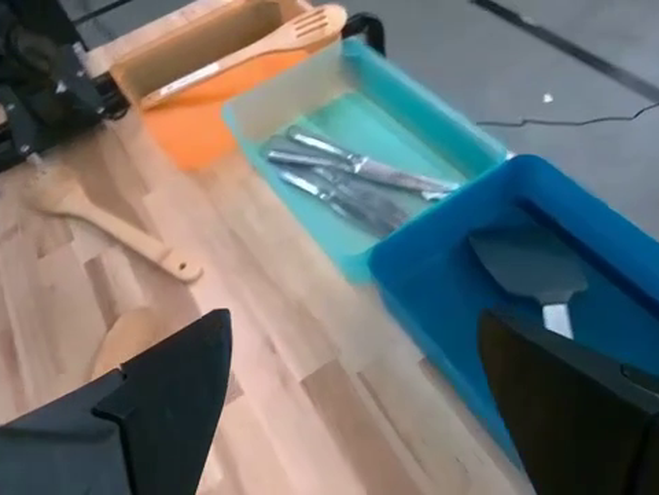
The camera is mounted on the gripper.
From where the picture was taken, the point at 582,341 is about 0.369 meters away.
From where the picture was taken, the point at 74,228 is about 0.509 meters away.
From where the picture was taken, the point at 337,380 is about 0.378 meters away.
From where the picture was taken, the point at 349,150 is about 0.513 meters away.
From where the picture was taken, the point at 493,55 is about 1.873 meters away.
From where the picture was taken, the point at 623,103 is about 1.632 meters away.
